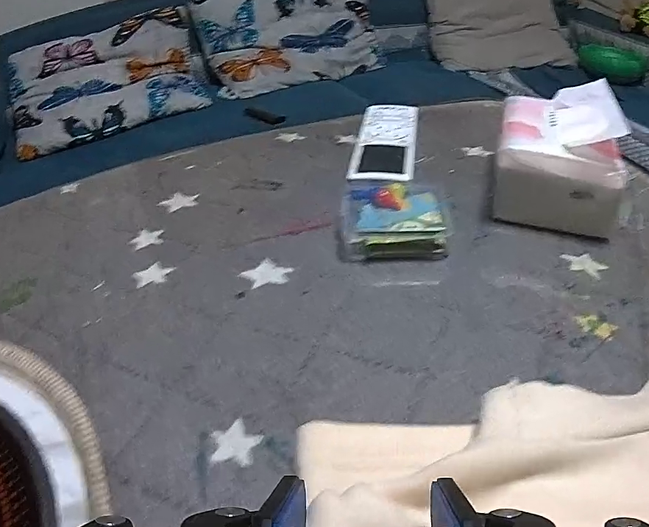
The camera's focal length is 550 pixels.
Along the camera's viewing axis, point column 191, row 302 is 0.301 m out.
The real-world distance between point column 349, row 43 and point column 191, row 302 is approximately 1.713 m.
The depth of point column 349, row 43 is 1.811 m.
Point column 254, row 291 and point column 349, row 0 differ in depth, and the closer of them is point column 254, row 291.
